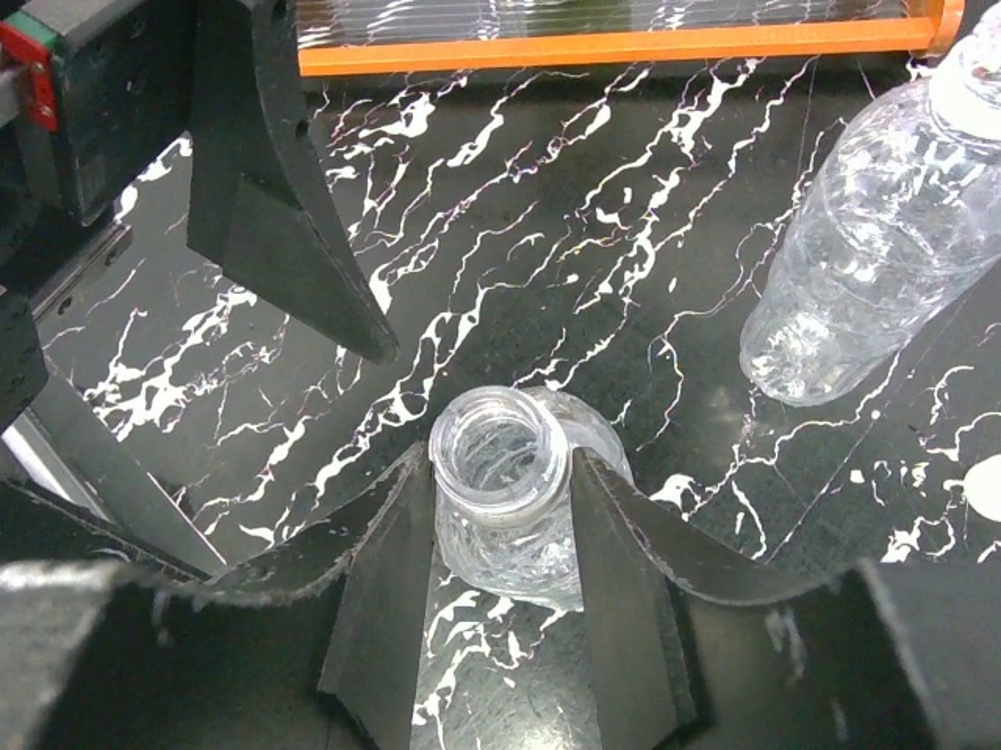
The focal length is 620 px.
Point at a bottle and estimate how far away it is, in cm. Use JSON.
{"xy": [895, 227], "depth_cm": 18.8}
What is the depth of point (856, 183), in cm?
19.1
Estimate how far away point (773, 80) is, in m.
0.403
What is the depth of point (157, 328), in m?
0.405
